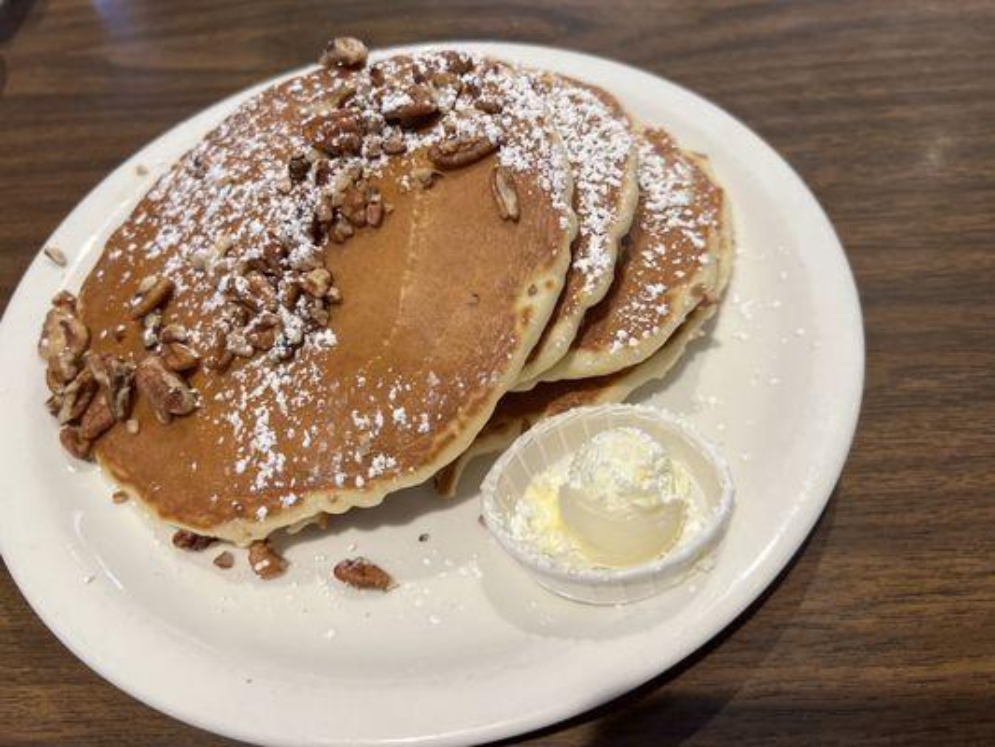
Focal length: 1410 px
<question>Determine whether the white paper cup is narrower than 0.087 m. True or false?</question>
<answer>True.</answer>
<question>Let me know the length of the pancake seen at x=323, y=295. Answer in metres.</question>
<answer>0.143</answer>
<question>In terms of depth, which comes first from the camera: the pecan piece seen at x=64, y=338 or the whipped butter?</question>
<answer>whipped butter</answer>
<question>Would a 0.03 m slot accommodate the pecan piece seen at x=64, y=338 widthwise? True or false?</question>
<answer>True.</answer>
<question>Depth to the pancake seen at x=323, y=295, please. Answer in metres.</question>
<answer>0.354</answer>
